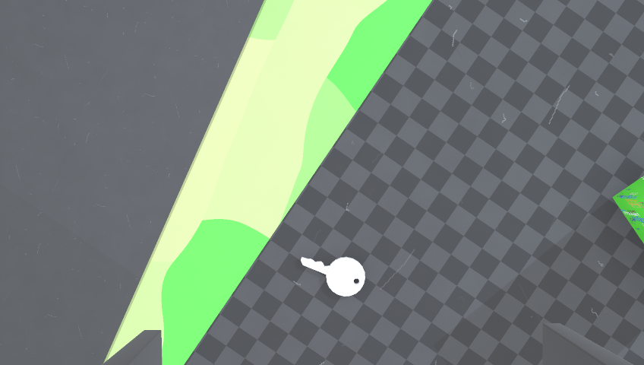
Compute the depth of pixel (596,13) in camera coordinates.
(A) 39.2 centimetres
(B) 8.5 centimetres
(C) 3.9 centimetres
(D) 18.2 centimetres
A
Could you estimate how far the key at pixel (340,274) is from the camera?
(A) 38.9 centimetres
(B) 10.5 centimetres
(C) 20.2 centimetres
A
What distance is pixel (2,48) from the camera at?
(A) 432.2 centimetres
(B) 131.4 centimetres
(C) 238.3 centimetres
B
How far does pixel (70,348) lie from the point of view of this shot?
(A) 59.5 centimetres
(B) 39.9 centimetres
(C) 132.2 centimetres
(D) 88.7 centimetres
C
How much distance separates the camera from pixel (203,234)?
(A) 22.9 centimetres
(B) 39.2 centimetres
B
